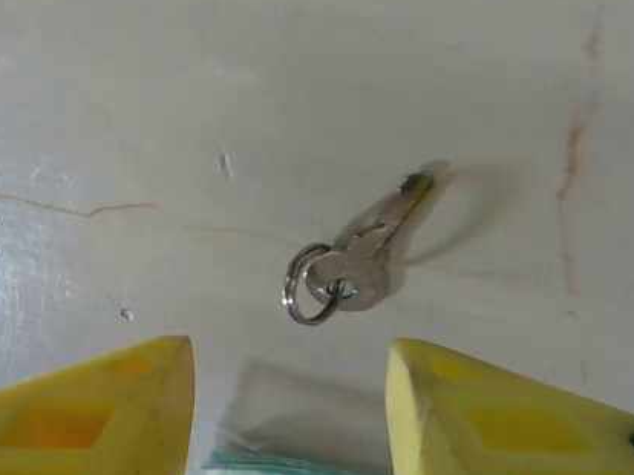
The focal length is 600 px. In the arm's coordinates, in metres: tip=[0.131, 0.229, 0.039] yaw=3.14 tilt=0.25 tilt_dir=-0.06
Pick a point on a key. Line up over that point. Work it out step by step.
Key: pixel (356, 265)
Going straight down, the gripper lands at: (323, 272)
Offset right in the image ≈ 0.006 m
Offset up in the image ≈ 0.003 m
Image right, in the arm's axes = (cos(yaw), sin(yaw)) = (cos(3.14), sin(3.14)) = (-1.000, 0.002)
Image up, in the arm's axes = (-sin(yaw), cos(yaw)) = (-0.002, -1.000)
Move = offset right × image right + offset up × image up = 0.006 × (-1.000, 0.002) + 0.003 × (-0.002, -1.000) = (-0.006, -0.003) m
Goal = tip + move = (0.131, 0.229) + (-0.006, -0.003) = (0.125, 0.226) m
Length of the move = √((-0.006)² + (-0.003)²) = 0.007 m
Lined up before the move (within 0.02 m)? 0.007 < 0.02, so yes
